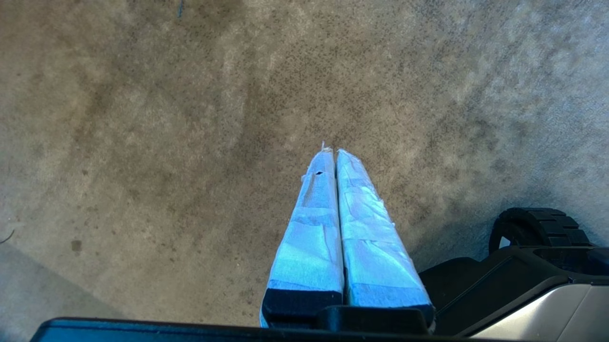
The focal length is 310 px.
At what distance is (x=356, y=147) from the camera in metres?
0.497

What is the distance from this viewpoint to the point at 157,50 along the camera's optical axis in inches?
18.43

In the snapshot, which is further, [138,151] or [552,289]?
[138,151]

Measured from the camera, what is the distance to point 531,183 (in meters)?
0.507

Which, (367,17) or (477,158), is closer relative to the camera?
(367,17)

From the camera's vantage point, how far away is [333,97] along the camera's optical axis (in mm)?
481

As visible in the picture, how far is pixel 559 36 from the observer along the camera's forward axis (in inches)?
17.94

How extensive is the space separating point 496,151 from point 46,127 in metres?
0.731

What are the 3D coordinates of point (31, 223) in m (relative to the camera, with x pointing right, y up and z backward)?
(-0.474, -0.082, -0.534)

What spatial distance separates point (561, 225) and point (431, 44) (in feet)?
1.029

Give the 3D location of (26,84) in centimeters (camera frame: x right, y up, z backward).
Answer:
(-43.6, 14.7, -48.2)

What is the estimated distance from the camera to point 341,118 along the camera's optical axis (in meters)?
0.488

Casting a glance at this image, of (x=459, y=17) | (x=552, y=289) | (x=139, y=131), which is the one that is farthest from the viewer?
(x=139, y=131)

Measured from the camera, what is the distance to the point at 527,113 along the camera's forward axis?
48.1 cm

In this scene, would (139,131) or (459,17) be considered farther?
(139,131)

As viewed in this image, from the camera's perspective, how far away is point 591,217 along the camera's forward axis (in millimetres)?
518

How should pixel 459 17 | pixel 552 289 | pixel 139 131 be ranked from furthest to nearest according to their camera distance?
pixel 139 131 → pixel 459 17 → pixel 552 289

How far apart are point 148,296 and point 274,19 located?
0.526 meters

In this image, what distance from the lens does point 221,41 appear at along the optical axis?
0.464 m

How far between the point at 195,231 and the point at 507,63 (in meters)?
0.572

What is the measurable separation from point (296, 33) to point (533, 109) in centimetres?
39.0

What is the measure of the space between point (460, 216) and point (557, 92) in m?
0.242

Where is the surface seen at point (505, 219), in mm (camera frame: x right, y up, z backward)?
(322, -68, -484)
